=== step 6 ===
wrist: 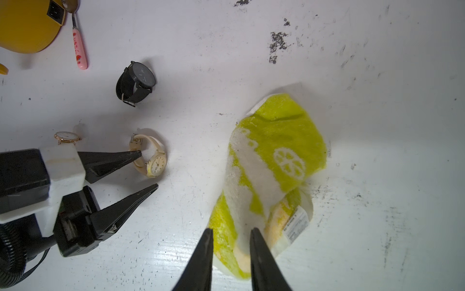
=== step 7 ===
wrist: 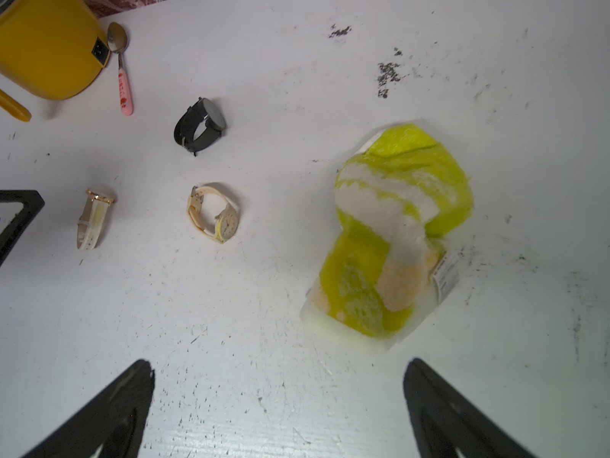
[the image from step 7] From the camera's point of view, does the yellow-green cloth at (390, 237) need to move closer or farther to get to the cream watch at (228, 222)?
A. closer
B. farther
B. farther
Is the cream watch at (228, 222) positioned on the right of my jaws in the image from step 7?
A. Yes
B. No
B. No
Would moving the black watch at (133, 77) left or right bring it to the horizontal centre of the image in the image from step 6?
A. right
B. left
A. right
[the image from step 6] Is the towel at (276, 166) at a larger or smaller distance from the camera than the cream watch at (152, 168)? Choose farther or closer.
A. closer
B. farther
A. closer
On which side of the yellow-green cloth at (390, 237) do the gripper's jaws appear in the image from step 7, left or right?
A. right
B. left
B. left
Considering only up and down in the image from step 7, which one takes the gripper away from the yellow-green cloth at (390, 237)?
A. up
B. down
B. down
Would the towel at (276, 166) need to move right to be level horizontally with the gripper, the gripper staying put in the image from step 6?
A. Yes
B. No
B. No
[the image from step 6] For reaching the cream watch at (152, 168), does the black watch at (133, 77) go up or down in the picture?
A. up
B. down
B. down
